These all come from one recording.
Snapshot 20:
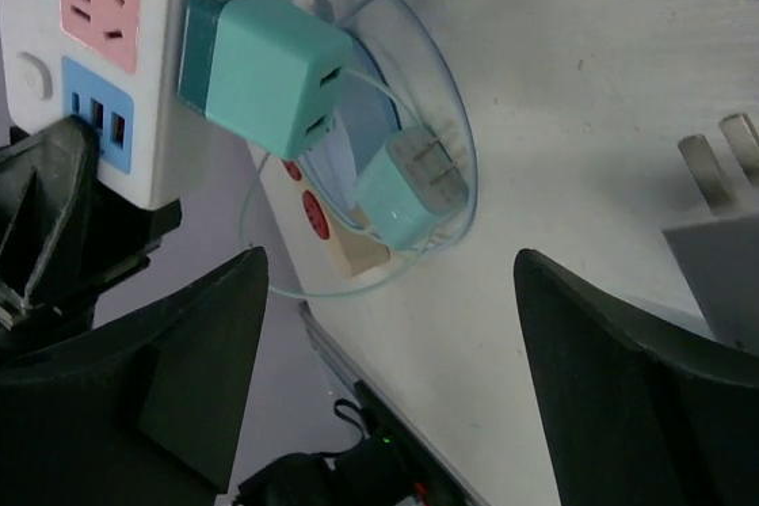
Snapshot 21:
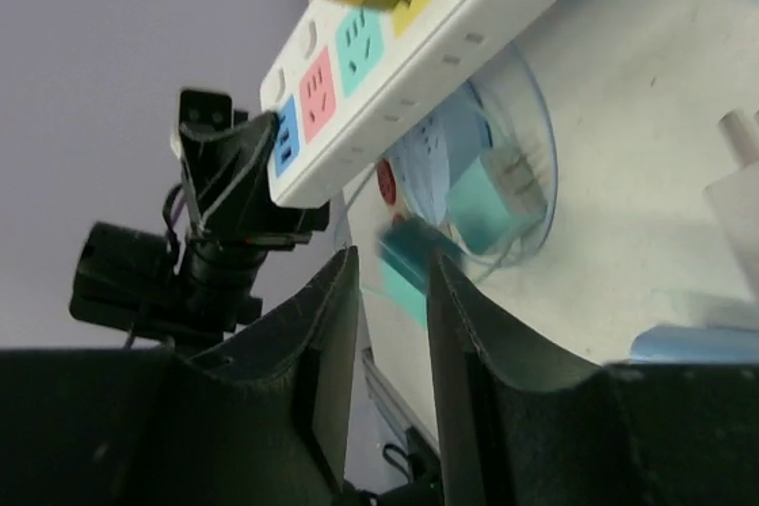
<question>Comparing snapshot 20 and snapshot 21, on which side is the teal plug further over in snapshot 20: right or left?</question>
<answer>Left.</answer>
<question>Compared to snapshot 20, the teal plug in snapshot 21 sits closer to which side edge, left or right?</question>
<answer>Right.</answer>
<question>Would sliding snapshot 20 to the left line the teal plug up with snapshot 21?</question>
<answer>No.</answer>
